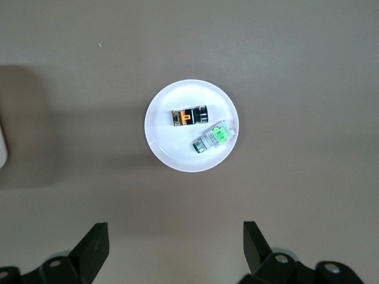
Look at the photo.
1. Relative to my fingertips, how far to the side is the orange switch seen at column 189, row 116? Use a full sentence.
The side offset from the fingertips to the orange switch seen at column 189, row 116 works out to 1.1 centimetres right.
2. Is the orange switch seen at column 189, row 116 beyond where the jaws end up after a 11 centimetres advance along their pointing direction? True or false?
True
